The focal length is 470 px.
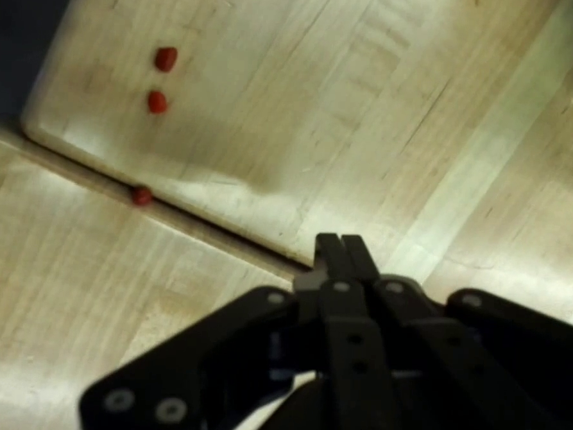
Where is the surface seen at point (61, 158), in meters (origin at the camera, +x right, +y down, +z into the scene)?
(-0.093, -0.024, 0.191)

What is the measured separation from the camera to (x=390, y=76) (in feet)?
0.690

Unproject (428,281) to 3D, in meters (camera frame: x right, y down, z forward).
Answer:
(0.074, 0.035, 0.252)

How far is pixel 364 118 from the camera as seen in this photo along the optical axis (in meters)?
0.213

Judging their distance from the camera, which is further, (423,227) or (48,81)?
(423,227)

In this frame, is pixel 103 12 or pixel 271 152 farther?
pixel 271 152

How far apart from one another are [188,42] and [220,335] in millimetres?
127

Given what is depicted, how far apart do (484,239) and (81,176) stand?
0.199 meters

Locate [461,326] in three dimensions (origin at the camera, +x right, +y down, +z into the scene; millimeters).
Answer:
(38, 24, 104)

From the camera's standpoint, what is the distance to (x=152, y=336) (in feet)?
0.723

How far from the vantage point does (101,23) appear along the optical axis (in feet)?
0.573

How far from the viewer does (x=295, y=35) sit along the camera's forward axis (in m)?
0.194

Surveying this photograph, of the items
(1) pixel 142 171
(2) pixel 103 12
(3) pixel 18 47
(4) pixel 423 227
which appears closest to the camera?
(2) pixel 103 12

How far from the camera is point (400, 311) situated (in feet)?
0.388

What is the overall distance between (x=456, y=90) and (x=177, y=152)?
0.424 feet

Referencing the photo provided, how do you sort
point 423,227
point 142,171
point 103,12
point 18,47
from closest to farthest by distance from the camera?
point 103,12 < point 142,171 < point 423,227 < point 18,47

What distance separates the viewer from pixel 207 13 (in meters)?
0.183

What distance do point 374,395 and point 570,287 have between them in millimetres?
248

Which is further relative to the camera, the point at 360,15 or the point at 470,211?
the point at 470,211

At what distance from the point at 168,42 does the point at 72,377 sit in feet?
0.520

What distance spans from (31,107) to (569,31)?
0.238 m

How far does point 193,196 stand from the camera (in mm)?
205

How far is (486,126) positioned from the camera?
0.230 metres
